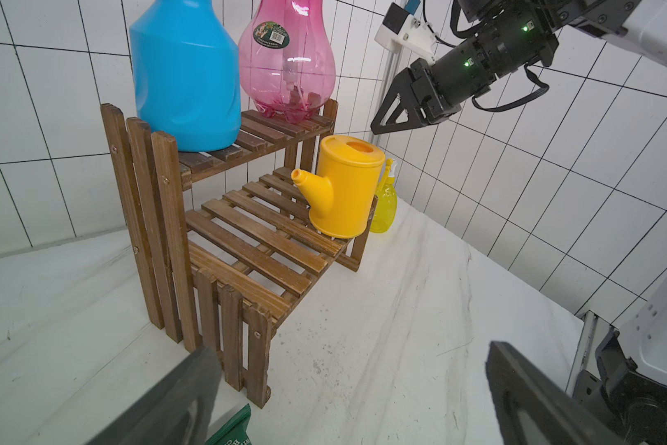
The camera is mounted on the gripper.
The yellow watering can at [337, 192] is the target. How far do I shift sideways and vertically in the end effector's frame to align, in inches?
0.2 to the left / 3.0 down

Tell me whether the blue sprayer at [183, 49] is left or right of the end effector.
left

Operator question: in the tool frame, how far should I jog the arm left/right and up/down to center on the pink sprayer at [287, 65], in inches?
2.6 to the left / 2.8 up

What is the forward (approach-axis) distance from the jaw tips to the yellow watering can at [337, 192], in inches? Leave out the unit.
11.1

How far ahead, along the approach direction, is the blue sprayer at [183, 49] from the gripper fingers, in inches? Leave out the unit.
7.7

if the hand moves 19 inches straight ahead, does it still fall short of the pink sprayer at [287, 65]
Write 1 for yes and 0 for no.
0

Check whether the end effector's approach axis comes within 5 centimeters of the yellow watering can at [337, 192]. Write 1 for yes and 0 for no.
0

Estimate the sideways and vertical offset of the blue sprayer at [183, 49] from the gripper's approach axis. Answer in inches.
5.2 to the left / 3.5 up

